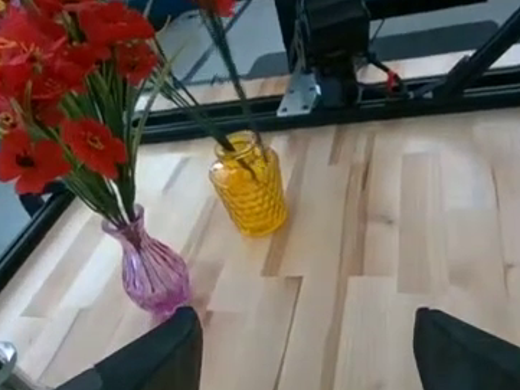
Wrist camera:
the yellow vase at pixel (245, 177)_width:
0.070 m
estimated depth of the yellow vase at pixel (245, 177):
0.465 m
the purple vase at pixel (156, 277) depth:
0.417 m
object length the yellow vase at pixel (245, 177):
0.108 m
